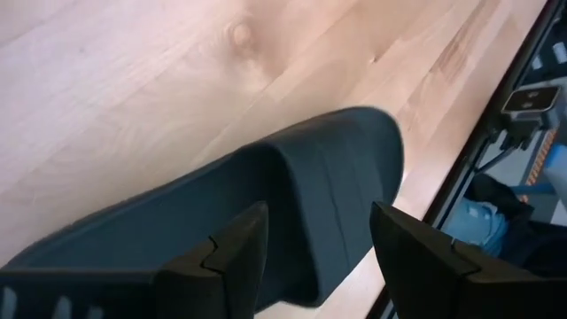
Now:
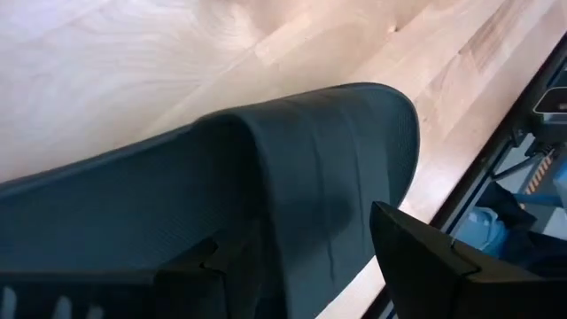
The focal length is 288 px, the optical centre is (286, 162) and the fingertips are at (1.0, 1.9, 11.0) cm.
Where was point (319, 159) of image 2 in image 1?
[326, 170]
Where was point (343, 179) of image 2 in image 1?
[346, 186]
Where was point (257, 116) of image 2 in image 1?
[283, 144]
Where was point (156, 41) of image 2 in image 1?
[196, 94]
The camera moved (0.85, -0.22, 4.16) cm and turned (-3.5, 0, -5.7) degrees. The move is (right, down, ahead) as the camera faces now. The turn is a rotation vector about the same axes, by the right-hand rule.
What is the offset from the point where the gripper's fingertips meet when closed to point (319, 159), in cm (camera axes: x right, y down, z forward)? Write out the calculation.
Match in image 1: (326, 170)
Lens distortion: small
Without the rotation = (326, 170) rotated by (3.5, 0, 5.7) degrees = (326, 156)
Disparity in x = 326 - 319 = 7 px, too small to triangulate
Estimated depth ≈ 10.1 cm
Right of the camera = (x - centre x) × depth / focal length = (319 - 286) × 10.1 / 288 = 1.2 cm
Down from the camera = (y - centre y) × depth / focal length = (159 - 162) × 10.1 / 288 = -0.1 cm
Offset = (right, down, depth) - fingertips = (1.2, -0.1, 10.1) - (1.0, 1.9, 11.0) = (0.2, -2.0, -0.9) cm
Between the fingers? no
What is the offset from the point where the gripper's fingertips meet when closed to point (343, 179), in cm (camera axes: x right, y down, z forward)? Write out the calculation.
Match in image 1: (346, 186)
Lens distortion: small
Without the rotation = (346, 186) rotated by (3.5, 0, 5.7) degrees = (344, 174)
Disparity in y = 174 - 179 = -5 px, too small to triangulate
Estimated depth ≈ 10.9 cm
Right of the camera = (x - centre x) × depth / focal length = (343 - 286) × 10.9 / 288 = 2.2 cm
Down from the camera = (y - centre y) × depth / focal length = (179 - 162) × 10.9 / 288 = 0.6 cm
Offset = (right, down, depth) - fingertips = (2.2, 0.6, 10.9) - (1.0, 1.9, 11.0) = (1.2, -1.3, -0.1) cm
Between the fingers? maybe
